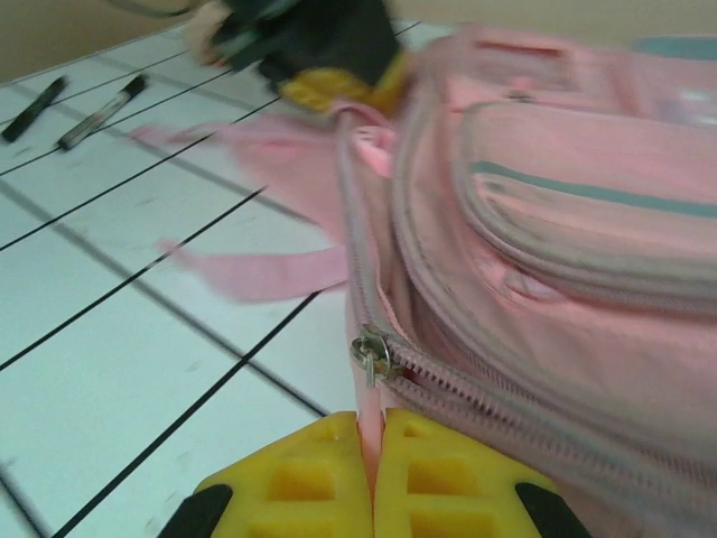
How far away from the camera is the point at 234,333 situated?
0.229 meters

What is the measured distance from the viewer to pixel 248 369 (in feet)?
0.702

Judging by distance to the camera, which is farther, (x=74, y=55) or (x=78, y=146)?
(x=74, y=55)

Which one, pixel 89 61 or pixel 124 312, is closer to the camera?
pixel 124 312

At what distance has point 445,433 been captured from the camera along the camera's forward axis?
7.8 centimetres

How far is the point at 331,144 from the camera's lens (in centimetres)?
35.6

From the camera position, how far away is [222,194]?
0.320m

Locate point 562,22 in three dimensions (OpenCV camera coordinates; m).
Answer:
(0.238, -0.292, 0.510)

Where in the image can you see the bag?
[560, 258]

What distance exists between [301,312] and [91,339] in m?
0.112

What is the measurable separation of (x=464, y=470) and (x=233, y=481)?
3.5 cm

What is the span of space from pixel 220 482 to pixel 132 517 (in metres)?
0.138

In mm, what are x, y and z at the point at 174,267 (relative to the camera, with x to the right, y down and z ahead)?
(-112, -4, 267)

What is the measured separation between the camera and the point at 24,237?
0.297m

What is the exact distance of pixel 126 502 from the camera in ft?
0.567

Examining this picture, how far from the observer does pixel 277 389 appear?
0.205 m

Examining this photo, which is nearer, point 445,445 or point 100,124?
point 445,445

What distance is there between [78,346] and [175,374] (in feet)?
0.195
